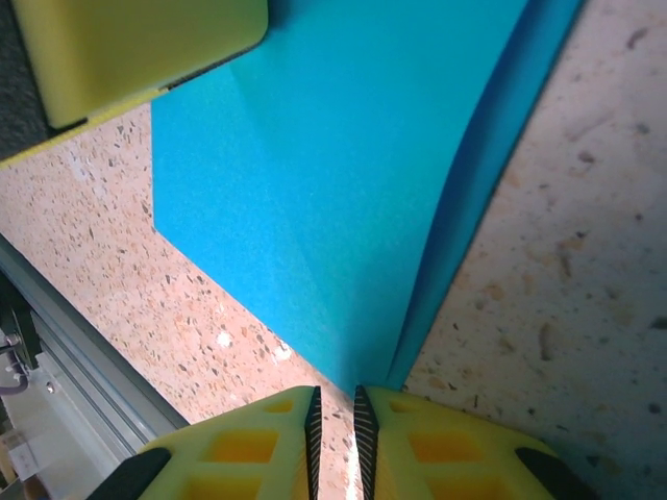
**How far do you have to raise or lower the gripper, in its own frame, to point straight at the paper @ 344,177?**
5.1 cm up

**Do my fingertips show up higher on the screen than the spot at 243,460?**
yes

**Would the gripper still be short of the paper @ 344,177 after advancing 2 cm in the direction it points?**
no

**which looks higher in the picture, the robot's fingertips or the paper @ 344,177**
the paper @ 344,177

